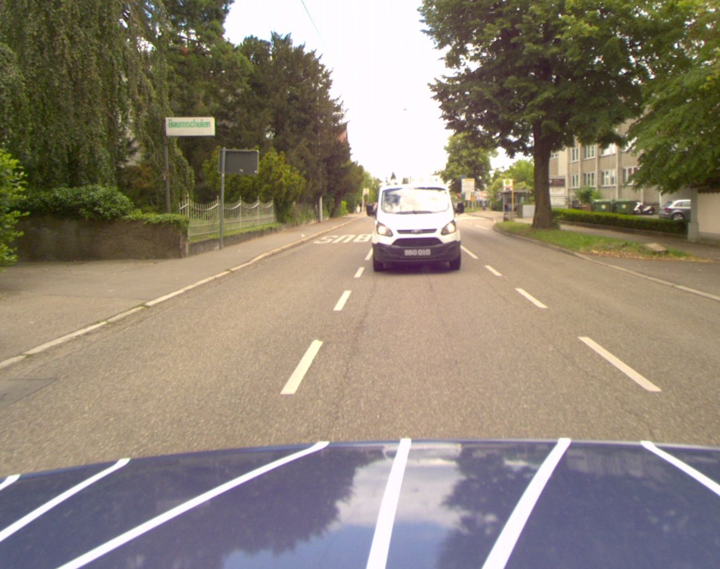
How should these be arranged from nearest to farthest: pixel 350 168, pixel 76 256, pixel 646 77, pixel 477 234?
1. pixel 76 256
2. pixel 646 77
3. pixel 477 234
4. pixel 350 168

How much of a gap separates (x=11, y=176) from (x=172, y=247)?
503 cm

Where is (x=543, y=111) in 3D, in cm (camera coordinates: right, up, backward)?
(723, 670, -1689)

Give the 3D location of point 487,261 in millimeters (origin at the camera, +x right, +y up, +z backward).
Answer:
(3576, 661, -12748)

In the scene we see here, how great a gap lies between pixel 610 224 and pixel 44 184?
22.5 meters

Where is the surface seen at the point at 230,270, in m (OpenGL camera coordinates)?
(-3.14, 0.42, -12.24)

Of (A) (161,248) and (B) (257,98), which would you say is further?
(B) (257,98)

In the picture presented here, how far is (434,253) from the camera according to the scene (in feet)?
33.1

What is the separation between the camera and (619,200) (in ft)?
121

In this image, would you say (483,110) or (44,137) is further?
(483,110)

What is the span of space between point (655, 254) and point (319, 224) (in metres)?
22.0

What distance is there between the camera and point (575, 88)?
16.6 metres

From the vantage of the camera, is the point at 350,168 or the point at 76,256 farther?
the point at 350,168

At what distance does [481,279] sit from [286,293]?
4018mm

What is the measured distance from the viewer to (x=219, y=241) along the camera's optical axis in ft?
51.1

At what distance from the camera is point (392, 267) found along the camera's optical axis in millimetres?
9754

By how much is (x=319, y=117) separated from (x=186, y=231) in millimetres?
18524

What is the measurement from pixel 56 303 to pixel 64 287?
1526 millimetres

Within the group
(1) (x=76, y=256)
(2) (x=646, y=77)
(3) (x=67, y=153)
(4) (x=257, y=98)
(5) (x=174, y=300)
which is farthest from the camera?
(4) (x=257, y=98)

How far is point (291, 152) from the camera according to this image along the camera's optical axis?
1019 inches

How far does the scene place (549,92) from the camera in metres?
16.8

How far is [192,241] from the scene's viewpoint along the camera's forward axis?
46.4 feet

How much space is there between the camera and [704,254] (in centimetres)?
1243
